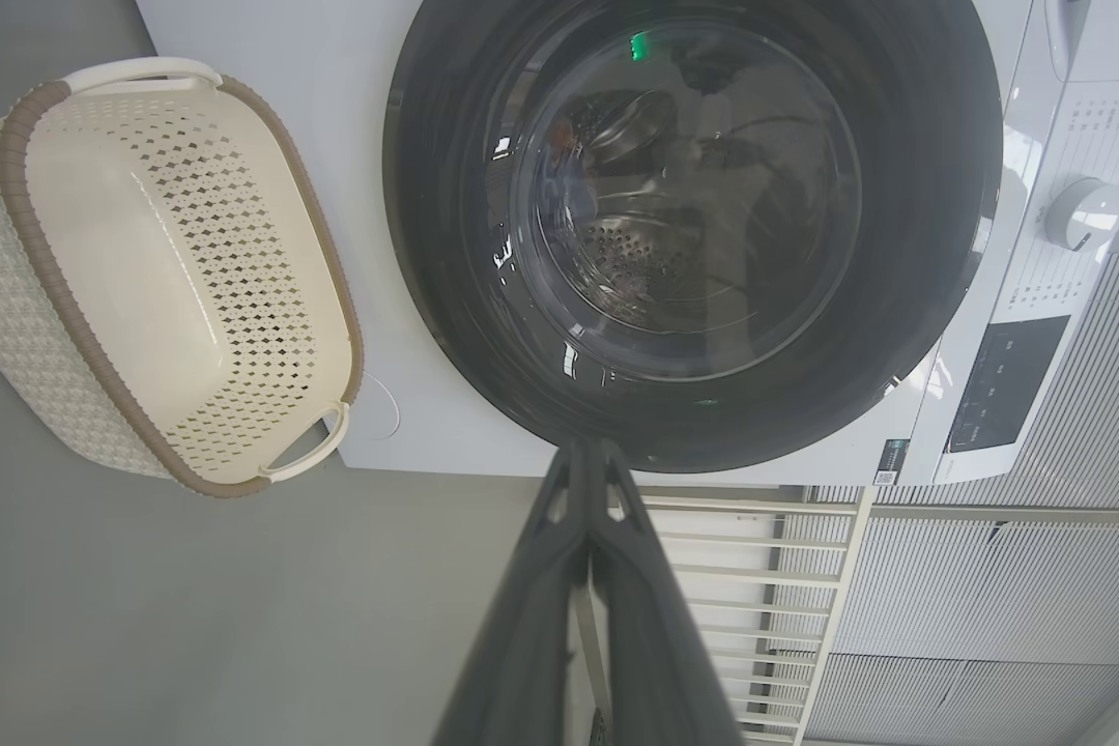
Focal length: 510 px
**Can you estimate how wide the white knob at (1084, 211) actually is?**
45 millimeters

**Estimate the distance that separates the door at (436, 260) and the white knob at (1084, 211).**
485 millimeters

